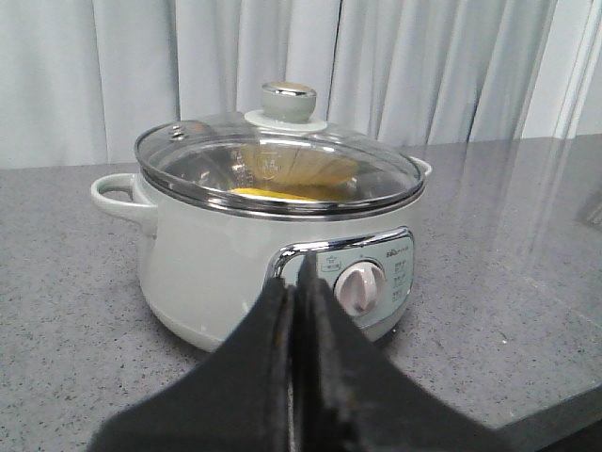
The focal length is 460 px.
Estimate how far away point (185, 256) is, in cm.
32.1
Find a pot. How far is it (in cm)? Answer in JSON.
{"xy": [237, 226], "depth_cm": 29.7}
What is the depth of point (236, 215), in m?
0.295
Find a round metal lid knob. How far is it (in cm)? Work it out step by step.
Location: (289, 103)
Opposite edges: (262, 98), (314, 105)
Apparent size = sqrt((314 - 262)^2 + (105 - 98)^2) = 52 px
Physical size ≈ 4.2 cm
Distance = focal length * physical size / apparent size = 460 * 4.2 / 52 = 37.2 cm
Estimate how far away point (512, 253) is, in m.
0.568
